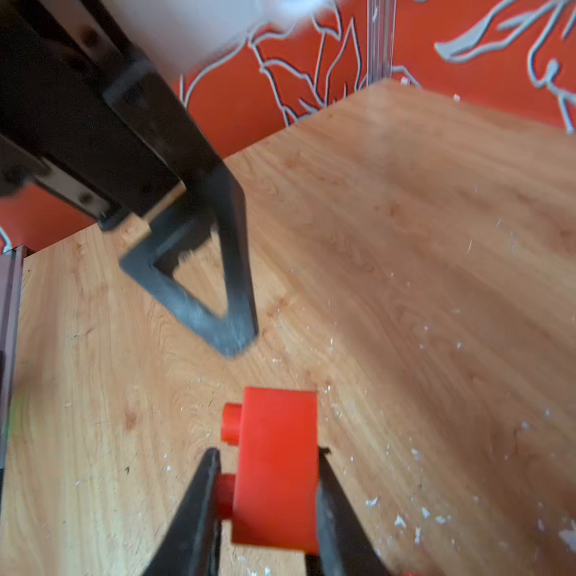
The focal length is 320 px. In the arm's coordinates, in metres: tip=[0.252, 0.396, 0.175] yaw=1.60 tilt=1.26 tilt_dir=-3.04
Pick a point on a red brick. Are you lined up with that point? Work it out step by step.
Red brick: pixel (276, 468)
Going straight down, the gripper lands at: (266, 464)
Gap right in the image ≈ 0.006 m
Gap up in the image ≈ -0.006 m
Image right, in the arm's axes = (cos(yaw), sin(yaw)) = (cos(1.60), sin(1.60)) = (-0.029, 1.000)
Image up, in the arm's axes = (-sin(yaw), cos(yaw)) = (-1.000, -0.029)
Move = gap right × image right + gap up × image up = 0.006 × (-0.029, 1.000) + (-0.006) × (-1.000, -0.029) = (0.006, 0.006) m
New position = tip + move = (0.252, 0.396) + (0.006, 0.006) = (0.258, 0.402) m
Distance to move = √(0.006² + 0.006²) = 0.008 m
Lined up (within 0.02 m)? 0.008 < 0.02, so yes
